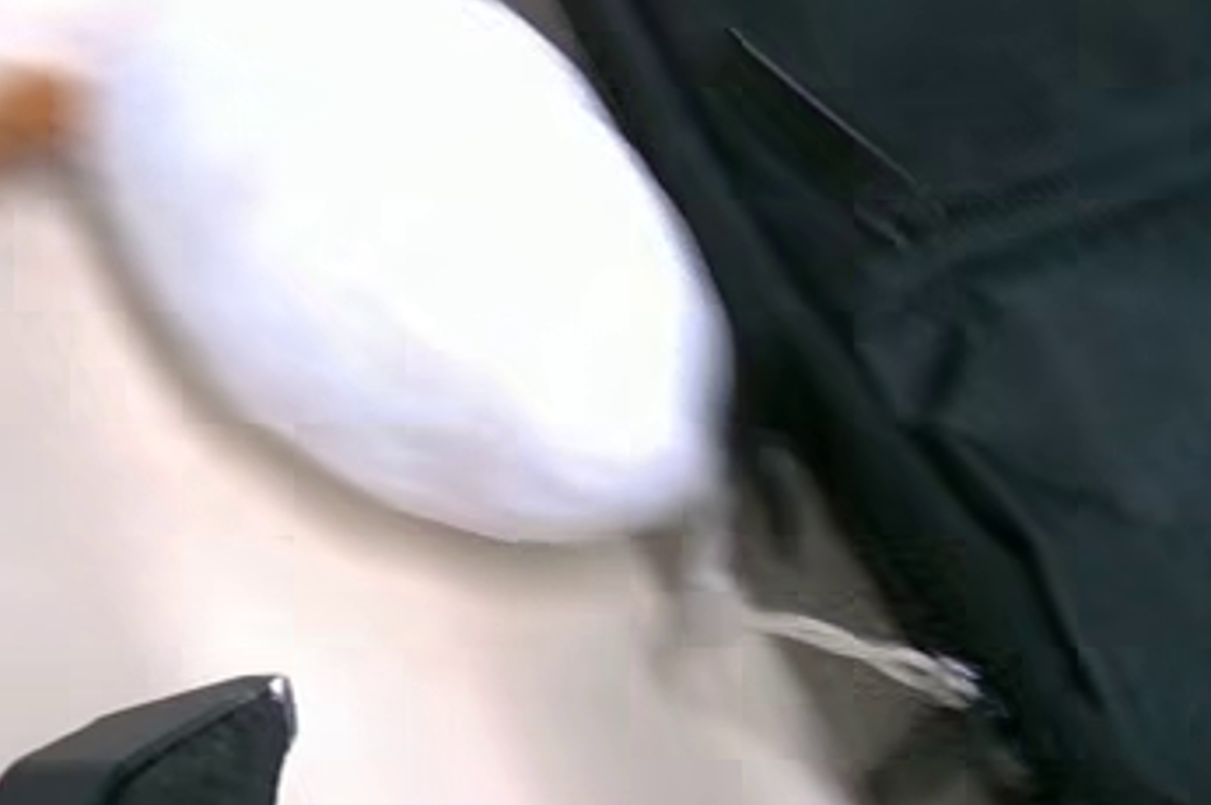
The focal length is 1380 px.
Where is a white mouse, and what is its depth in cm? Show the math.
Location: (400, 236)
Edge pixels: (222, 393), (611, 125)
Size in pixels = sqrt((611 - 222)^2 + (393 - 125)^2) = 472 px
Actual size: about 5.9 cm
Distance = focal length * actual size / size in pixels = 1380 * 5.9 / 472 = 17.3 cm
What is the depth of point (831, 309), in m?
0.162
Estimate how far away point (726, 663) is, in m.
0.163
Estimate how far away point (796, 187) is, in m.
0.170
